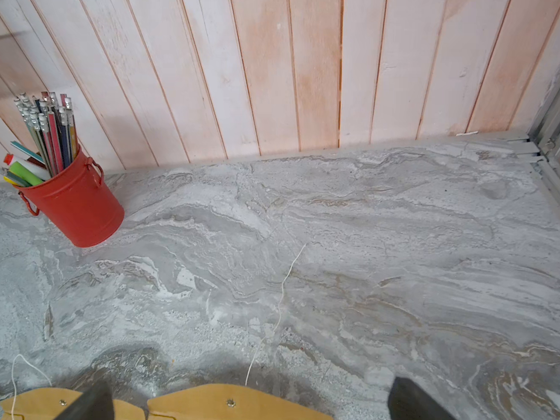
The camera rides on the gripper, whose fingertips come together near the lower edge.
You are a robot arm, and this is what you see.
Which direction and how far sideways to align the fingertips with the red pencil cup at <76, 200>? [cm] left by 24.8 centimetres
tcp to the red pencil cup at <76, 200> along the approach axis, how far
[cm] about 30.7 centimetres
